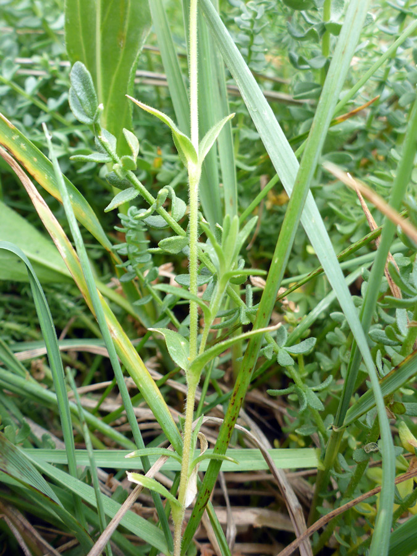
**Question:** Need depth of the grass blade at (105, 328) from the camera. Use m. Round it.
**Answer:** Around 0.10 meters.

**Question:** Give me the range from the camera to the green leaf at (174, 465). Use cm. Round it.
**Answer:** Around 12 centimeters.

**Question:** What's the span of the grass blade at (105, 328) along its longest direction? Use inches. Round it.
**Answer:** Around 4 inches.

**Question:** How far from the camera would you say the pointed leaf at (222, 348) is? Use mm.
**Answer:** Around 87 millimeters.

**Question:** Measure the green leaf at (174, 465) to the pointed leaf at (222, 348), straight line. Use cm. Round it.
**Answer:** Around 5 centimeters.

